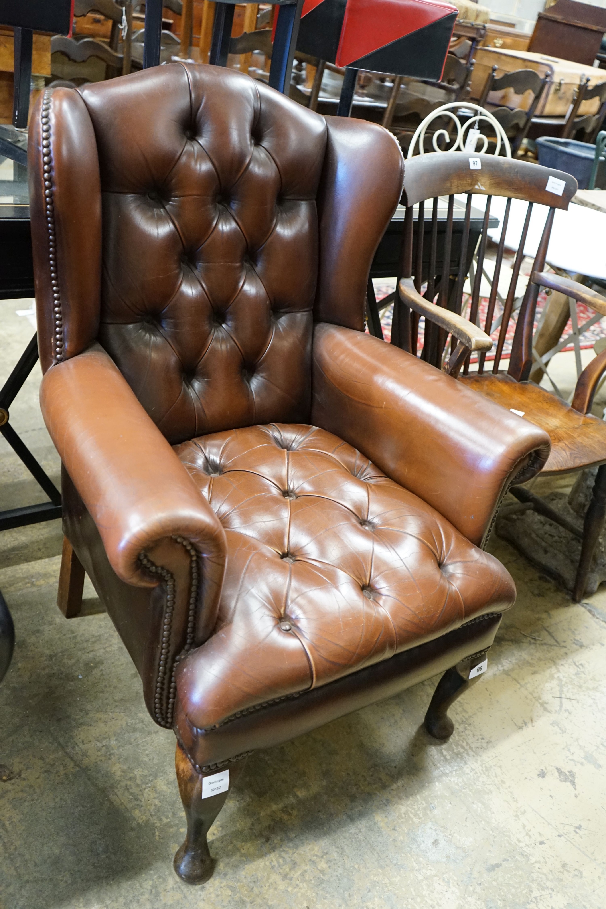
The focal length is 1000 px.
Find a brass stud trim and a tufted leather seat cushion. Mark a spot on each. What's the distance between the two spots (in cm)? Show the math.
Brass stud trim: at (51, 227), depth ≈ 162.0 cm
Tufted leather seat cushion: at (320, 568), depth ≈ 164.6 cm
Offset in the image plane ≈ 70.6 cm
Depth offset = 164.6 - 162.0 = 2.6 cm
Distance = √(offset in the image plane² + depth offset²) = √(70.6² + 2.6²) = 70.6 cm
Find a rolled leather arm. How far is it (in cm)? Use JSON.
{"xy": [133, 478], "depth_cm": 140.6}
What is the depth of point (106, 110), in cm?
167.3
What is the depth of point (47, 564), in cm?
223.7
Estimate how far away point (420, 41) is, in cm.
223.6
